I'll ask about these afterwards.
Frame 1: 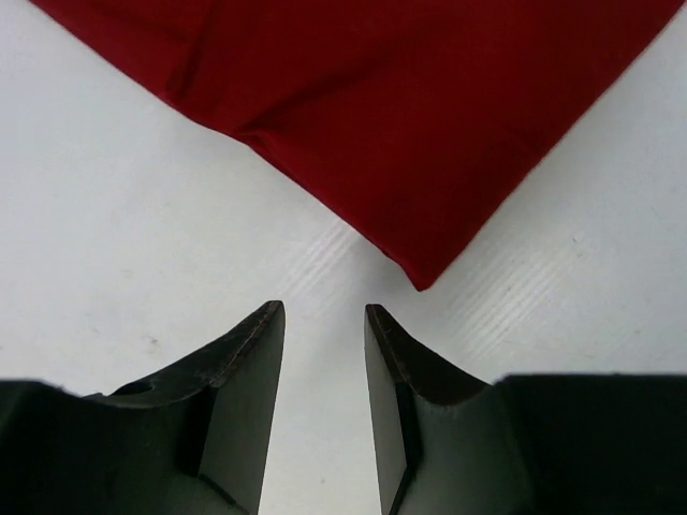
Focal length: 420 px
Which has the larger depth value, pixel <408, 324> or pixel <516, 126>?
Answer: pixel <408, 324>
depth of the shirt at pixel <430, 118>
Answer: about 21.6 centimeters
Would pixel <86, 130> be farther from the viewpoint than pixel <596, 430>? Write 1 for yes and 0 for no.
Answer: 1
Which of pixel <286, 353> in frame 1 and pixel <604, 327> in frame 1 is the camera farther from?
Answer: pixel <286, 353> in frame 1
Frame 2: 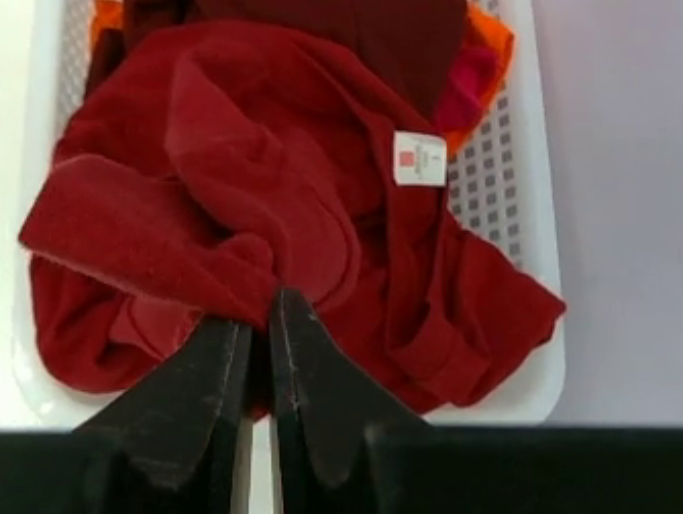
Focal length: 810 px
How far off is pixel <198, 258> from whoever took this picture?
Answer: about 12.7 centimeters
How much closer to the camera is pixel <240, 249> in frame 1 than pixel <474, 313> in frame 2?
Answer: 13.1 centimeters
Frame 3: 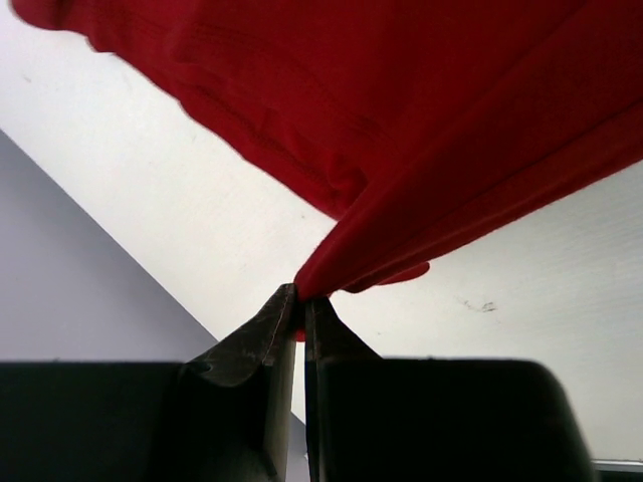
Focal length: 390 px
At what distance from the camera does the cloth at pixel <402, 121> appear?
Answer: about 17.5 centimeters
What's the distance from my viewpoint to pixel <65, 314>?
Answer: about 39.9 centimeters
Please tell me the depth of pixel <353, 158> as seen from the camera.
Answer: about 20.0 centimeters
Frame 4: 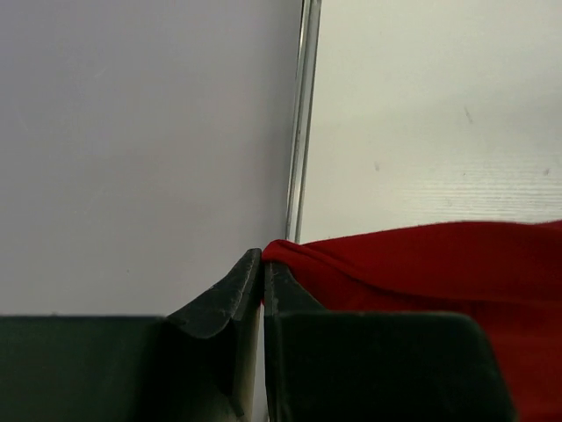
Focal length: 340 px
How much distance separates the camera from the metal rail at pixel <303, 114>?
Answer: about 48.3 centimeters
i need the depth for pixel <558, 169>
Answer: about 30.6 centimeters
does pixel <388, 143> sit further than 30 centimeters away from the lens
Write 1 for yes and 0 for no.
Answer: 1
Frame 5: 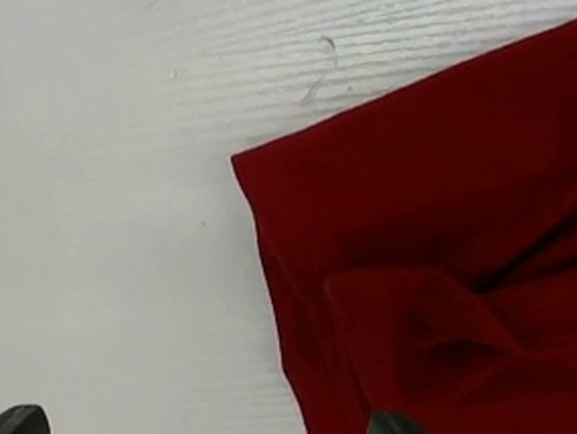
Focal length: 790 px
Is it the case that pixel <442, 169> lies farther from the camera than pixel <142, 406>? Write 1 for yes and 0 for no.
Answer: 0
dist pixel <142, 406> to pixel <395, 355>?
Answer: about 11.6 centimeters
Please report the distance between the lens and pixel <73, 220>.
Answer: about 29.3 centimeters
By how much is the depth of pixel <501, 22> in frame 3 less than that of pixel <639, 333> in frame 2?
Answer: 29.0 centimeters
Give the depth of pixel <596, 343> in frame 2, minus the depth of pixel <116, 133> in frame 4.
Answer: 13.0 centimeters
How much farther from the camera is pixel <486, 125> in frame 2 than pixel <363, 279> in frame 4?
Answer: 30.5 centimeters
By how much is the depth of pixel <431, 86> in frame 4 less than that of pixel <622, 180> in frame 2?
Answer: 5.6 centimeters
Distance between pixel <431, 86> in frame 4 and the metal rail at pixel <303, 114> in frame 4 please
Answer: about 17.1 centimeters
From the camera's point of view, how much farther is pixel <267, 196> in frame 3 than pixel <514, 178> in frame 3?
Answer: about 12.3 centimeters
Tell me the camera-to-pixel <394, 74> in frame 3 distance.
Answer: about 16.6 centimeters
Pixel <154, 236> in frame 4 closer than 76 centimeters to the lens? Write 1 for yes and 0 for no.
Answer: 1
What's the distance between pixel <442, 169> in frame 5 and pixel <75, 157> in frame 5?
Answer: about 13.0 centimeters
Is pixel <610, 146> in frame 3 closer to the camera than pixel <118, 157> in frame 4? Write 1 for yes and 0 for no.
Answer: 1
